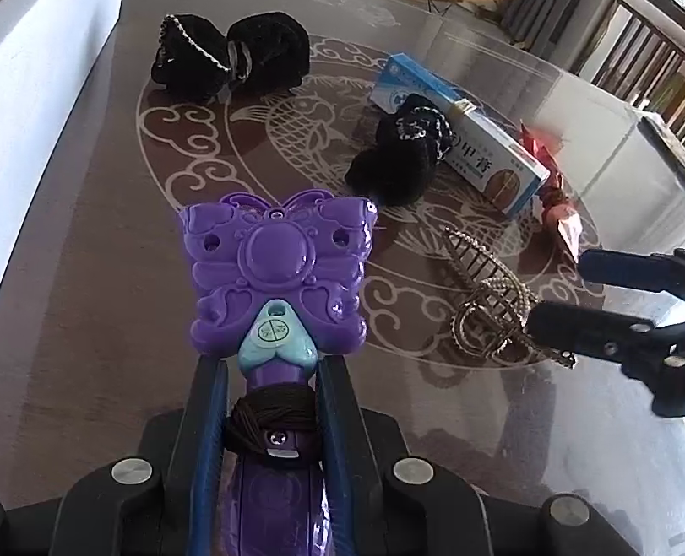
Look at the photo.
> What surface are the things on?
They are on a shiny brown tabletop with a decorative fish and swirl pattern.
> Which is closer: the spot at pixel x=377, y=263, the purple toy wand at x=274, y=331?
Closer: the purple toy wand at x=274, y=331
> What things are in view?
Purple butterfly toy, black fabric items, small box, metal hair clip, red wrapper, gripper jaws.
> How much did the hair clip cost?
Can't tell from the photo.
